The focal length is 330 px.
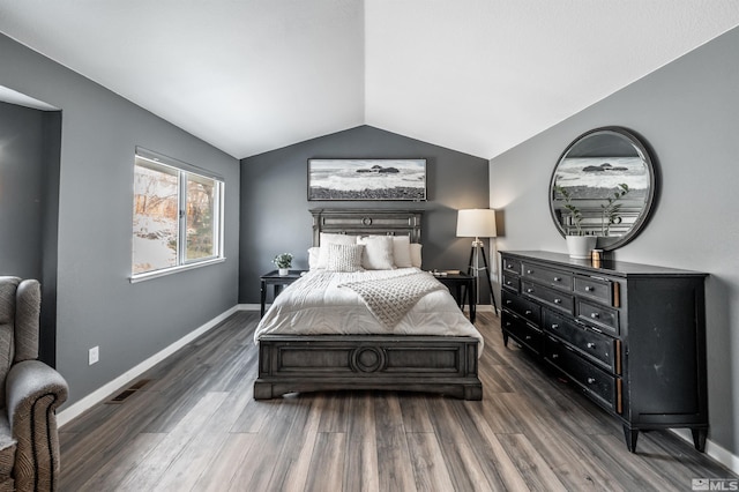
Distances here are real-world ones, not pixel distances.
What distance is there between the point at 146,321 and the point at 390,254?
8.96ft

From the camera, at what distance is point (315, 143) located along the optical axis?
5.02 meters

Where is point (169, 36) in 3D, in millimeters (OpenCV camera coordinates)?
(-1292, -1352, 2107)

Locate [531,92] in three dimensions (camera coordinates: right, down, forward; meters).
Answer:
(1.46, -1.38, 2.94)

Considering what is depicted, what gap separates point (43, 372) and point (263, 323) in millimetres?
1236

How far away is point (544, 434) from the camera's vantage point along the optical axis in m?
2.01

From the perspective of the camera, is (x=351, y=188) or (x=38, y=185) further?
(x=351, y=188)

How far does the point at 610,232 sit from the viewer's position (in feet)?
8.48

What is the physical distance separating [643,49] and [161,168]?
409 centimetres

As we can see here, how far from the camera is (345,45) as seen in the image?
2750mm

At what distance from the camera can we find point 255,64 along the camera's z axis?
8.75 ft

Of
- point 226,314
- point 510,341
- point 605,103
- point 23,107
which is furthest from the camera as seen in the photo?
point 226,314

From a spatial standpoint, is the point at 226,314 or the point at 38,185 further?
the point at 226,314

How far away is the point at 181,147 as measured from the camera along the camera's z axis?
11.6 ft

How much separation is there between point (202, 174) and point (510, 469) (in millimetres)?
4161

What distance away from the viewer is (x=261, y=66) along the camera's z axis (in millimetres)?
2721

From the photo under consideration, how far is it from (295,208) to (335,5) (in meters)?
3.11

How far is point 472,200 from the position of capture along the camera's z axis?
16.4 feet

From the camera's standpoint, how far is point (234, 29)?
86.5 inches

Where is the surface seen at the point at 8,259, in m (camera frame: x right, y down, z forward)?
(-2.26, 0.08, 2.05)

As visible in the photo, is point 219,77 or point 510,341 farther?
point 510,341

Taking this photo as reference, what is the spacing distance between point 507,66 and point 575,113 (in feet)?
3.07

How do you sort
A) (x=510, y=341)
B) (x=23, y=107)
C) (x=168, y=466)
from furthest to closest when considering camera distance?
(x=510, y=341), (x=23, y=107), (x=168, y=466)
